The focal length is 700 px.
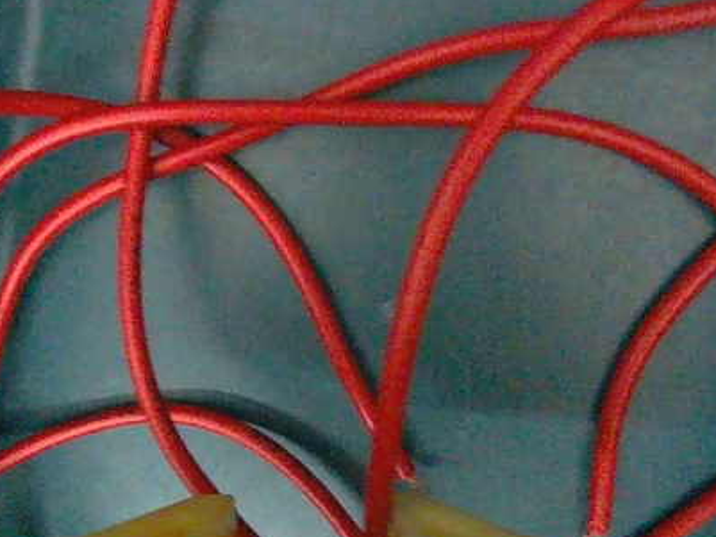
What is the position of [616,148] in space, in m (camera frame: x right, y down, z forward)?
(0.034, -0.016, 0.095)

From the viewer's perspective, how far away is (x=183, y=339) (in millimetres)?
109

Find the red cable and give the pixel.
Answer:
(266, 118)

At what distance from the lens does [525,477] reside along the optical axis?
109 mm

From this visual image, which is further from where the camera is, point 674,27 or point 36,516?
point 36,516

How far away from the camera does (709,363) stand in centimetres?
10.2

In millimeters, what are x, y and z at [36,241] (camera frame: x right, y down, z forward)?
(-48, -4, 101)

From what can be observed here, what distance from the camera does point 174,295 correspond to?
107 mm

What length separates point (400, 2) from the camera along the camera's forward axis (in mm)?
95

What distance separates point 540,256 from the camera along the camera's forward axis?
0.332 ft

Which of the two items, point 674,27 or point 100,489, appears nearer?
point 674,27

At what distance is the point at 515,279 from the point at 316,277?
0.028m

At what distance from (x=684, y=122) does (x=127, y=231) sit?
0.251 feet

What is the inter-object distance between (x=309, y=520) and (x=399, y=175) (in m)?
0.058

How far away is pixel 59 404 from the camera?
4.46 inches

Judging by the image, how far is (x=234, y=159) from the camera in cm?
10.2

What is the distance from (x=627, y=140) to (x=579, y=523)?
0.058 m
